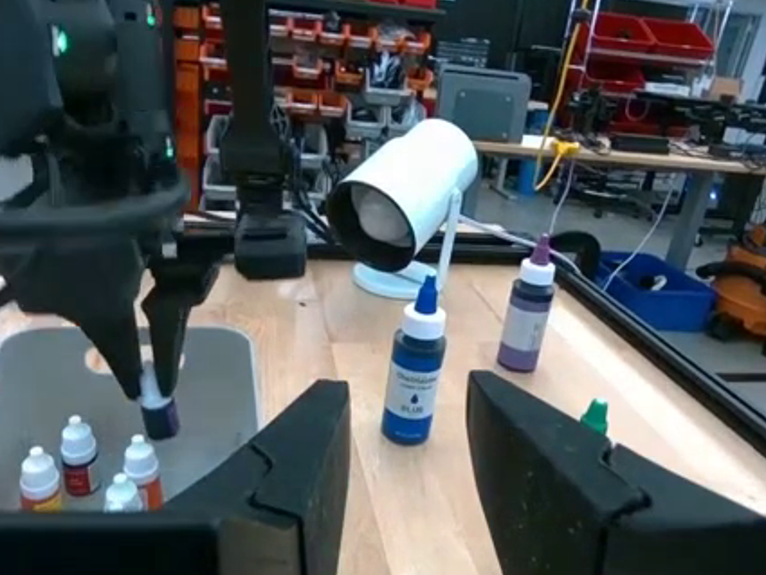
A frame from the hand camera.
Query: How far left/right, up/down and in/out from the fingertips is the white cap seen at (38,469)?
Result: 0.17 m to the left, 0.13 m down and 0.14 m forward
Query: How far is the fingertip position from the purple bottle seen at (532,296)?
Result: Approx. 0.37 m
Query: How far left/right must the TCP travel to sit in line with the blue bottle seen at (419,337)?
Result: 0.03 m to the right
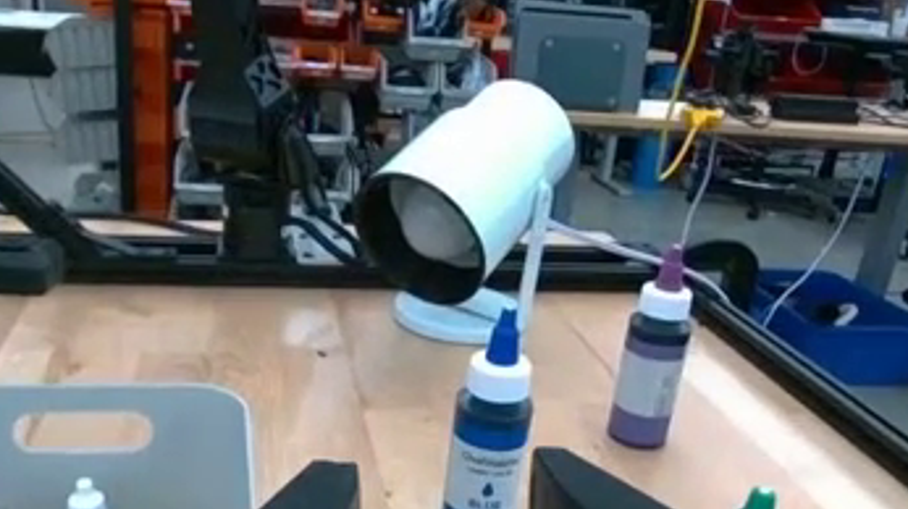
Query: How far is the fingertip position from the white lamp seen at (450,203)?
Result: Approx. 0.42 m
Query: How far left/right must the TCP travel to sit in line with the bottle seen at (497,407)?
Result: 0.04 m to the right
